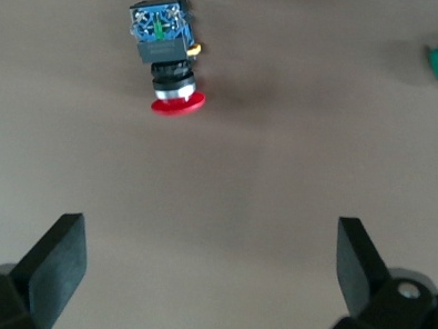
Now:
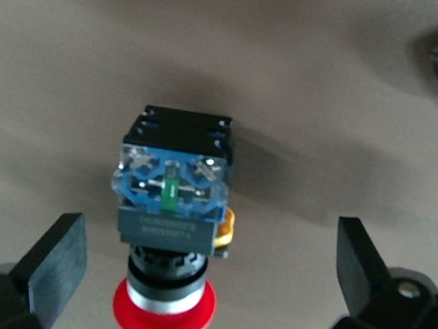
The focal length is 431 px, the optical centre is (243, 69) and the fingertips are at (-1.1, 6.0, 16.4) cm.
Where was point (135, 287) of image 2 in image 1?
[156, 88]
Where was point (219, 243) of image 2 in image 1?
[191, 53]
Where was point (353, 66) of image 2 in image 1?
out of view
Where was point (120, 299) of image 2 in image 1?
[154, 101]
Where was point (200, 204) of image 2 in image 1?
[174, 32]
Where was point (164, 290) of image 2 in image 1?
[170, 84]
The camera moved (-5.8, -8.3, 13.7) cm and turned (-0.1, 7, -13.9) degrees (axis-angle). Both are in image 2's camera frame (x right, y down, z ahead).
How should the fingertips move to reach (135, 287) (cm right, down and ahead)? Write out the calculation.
In image 1: (156, 88)
Lens distortion: small
Without the rotation = (156, 88) rotated by (0.1, -7, 13.9) degrees = (98, 59)
Parallax in y = 59 - 287 = -228 px
Pixels from centre = 59 - 69 = -10 px
Depth = (focal length · move down - pixels from centre · move ahead) / parallax = (431 · (-8.3) - (-10) · 13.7) / (-228) = (-3577.3 - (-137)) / (-228) = -3440.3 / (-228) = 15.1 cm
Right of the camera = (x - centre x) · depth / focal length = (135 - 243) · 15.1 / 431 = -3.8 cm
Down from the camera = (y - centre y) · depth / focal length = (287 - 69) · 15.1 / 431 = 7.6 cm
Offset = (right, down, depth) - fingertips = (-3.8, 7.6, 15.1) - (-1.1, 6.0, 16.4) = (-2.7, 1.6, -1.3) cm
Is that point where the fingertips would close? maybe
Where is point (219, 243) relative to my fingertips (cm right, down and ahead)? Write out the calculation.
In image 1: (191, 53)
Lens distortion: small
Without the rotation = (191, 53) rotated by (0.1, -7, 13.9) degrees = (143, 33)
Parallax in y = 33 - 243 = -210 px
Pixels from centre = 33 - 69 = -36 px
Depth = (focal length · move down - pixels from centre · move ahead) / parallax = (431 · (-8.3) - (-36) · 13.7) / (-210) = (-3577.3 - (-493.2)) / (-210) = -3084.1 / (-210) = 14.7 cm
Right of the camera = (x - centre x) · depth / focal length = (219 - 243) · 14.7 / 431 = -0.8 cm
Down from the camera = (y - centre y) · depth / focal length = (243 - 69) · 14.7 / 431 = 5.9 cm
Offset = (right, down, depth) - fingertips = (-0.8, 5.9, 14.7) - (-1.1, 6.0, 16.4) = (0.3, -0.1, -1.7) cm
Is that point where the fingertips would close? yes
